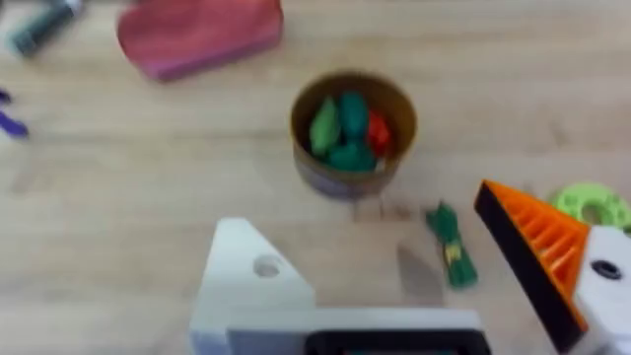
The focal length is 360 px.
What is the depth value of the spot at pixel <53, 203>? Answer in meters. 0.455 meters
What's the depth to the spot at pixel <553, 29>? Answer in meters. 0.601 meters
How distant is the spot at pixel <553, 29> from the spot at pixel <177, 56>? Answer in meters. 0.609 meters
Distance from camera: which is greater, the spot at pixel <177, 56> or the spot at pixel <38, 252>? the spot at pixel <177, 56>
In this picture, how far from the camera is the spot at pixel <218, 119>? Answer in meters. 0.516 meters
